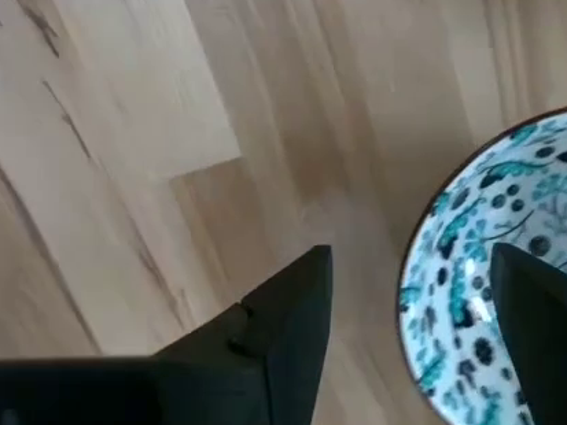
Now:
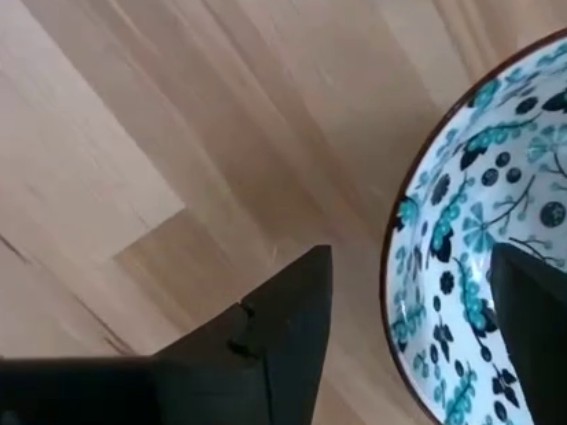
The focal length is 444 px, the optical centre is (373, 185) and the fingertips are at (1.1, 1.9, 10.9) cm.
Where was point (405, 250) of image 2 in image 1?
[428, 235]
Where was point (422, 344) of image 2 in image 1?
[417, 314]
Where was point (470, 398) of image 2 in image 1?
[440, 369]
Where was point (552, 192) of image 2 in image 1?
[543, 228]
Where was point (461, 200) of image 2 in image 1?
[472, 213]
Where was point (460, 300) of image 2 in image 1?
[448, 294]
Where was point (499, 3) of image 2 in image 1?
[543, 66]
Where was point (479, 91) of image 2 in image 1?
[521, 129]
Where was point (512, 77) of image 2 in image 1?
[547, 126]
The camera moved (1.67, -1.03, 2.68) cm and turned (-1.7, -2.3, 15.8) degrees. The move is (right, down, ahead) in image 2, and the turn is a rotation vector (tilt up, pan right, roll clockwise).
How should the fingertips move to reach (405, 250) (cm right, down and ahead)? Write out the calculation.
In image 1: (428, 235)
Lens distortion: small
Without the rotation = (428, 235) rotated by (1.7, 2.3, -15.8) degrees = (456, 203)
Disparity in x = 456 - 405 = 51 px
Pixels from centre = 456 - 373 = 83 px
Depth = (focal length · move right - pixels from centre · move ahead) / disparity = (444 · 1.67 - 83 · 2.68) / 51 = (741.48 - 222.44) / 51 = 519.04 / 51 = 10.2 cm
Right of the camera = (x - centre x) · depth / focal length = (405 - 373) · 10.2 / 444 = 0.7 cm
Down from the camera = (y - centre y) · depth / focal length = (250 - 185) · 10.2 / 444 = 1.5 cm
From the fingertips = (right, down, depth) - fingertips = (0.7, 1.5, 10.2) - (1.1, 1.9, 10.9) = (-0.4, -0.4, -0.7) cm
Between the fingers? yes
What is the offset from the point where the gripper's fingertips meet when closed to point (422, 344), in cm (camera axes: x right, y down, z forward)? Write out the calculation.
In image 1: (417, 314)
Lens distortion: small
Without the rotation = (417, 314) rotated by (1.7, 2.3, -15.8) degrees = (466, 282)
Disparity in y = 282 - 344 = -62 px
Pixels from centre = 282 - 185 = 97 px
Depth = (focal length · move down - pixels from centre · move ahead) / disparity = (444 · (-1.03) - 97 · 2.68) / (-62) = (-457.32 - 259.96) / (-62) = -717.28 / (-62) = 11.6 cm
Right of the camera = (x - centre x) · depth / focal length = (422 - 373) · 11.6 / 444 = 1.3 cm
Down from the camera = (y - centre y) · depth / focal length = (344 - 185) · 11.6 / 444 = 4.2 cm
From the fingertips = (right, down, depth) - fingertips = (1.3, 4.2, 11.6) - (1.1, 1.9, 10.9) = (0.2, 2.3, 0.7) cm
Between the fingers? no
